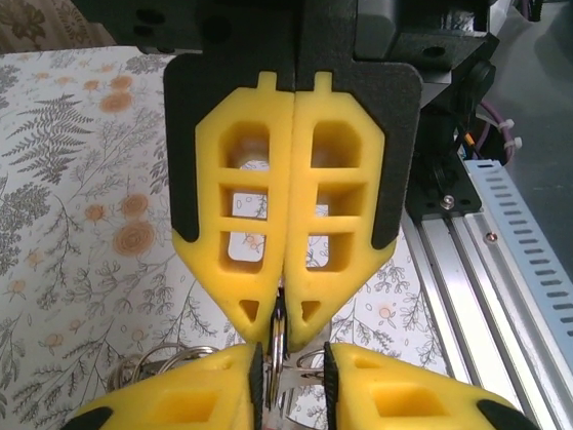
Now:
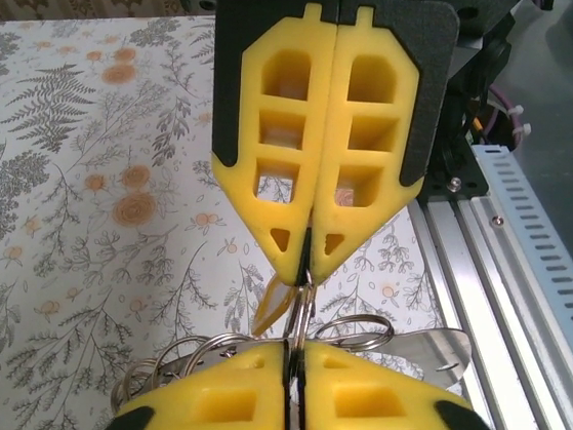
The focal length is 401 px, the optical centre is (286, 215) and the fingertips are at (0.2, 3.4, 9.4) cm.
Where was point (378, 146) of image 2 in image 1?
[348, 207]
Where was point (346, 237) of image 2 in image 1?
[323, 304]
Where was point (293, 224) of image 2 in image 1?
[262, 294]
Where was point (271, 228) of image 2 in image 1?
[239, 300]
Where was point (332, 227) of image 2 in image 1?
[306, 294]
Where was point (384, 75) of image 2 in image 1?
[349, 138]
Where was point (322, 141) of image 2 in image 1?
[287, 210]
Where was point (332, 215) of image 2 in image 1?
[305, 282]
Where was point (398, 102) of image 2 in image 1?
[364, 165]
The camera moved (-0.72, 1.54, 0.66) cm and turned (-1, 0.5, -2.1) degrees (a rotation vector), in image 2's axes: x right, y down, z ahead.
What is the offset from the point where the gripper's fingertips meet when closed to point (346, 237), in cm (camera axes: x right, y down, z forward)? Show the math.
Match in image 1: (323, 304)
Lens distortion: small
With the camera's turn undone = (323, 304) rotated by (1, -0.5, 2.1) degrees = (316, 298)
Shift in y = 298 - 237 = 61 px
Pixels from centre = 298 - 215 = 83 px
Depth = (focal length × move down - pixels from centre × move ahead) / shift = (401 × 1.54 - 83 × 0.66) / 61 = (617.54 - 54.78) / 61 = 562.76 / 61 = 9.2 cm
Right of the camera = (x - centre x) × depth / focal length = (346 - 286) × 9.2 / 401 = 1.4 cm
Down from the camera = (y - centre y) × depth / focal length = (237 - 215) × 9.2 / 401 = 0.5 cm
From the fingertips = (right, down, depth) - fingertips = (1.4, 0.5, 9.2) - (0.2, 3.4, 9.4) = (1.2, -2.9, -0.2) cm
Between the fingers? no
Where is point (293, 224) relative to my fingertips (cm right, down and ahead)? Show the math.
Match in image 1: (262, 294)
Lens distortion: small
With the camera's turn undone = (262, 294) rotated by (1, -0.5, 2.1) degrees = (256, 286)
Shift in y = 286 - 224 = 62 px
Pixels from centre = 286 - 215 = 71 px
Depth = (focal length × move down - pixels from centre × move ahead) / shift = (401 × 1.54 - 71 × 0.66) / 62 = (617.54 - 46.86) / 62 = 570.68 / 62 = 9.2 cm
Right of the camera = (x - centre x) × depth / focal length = (293 - 286) × 9.2 / 401 = 0.2 cm
Down from the camera = (y - centre y) × depth / focal length = (224 - 215) × 9.2 / 401 = 0.2 cm
From the fingertips = (right, down, depth) - fingertips = (0.2, 0.2, 9.2) - (0.2, 3.4, 9.4) = (0.0, -3.2, -0.2) cm
Between the fingers? no
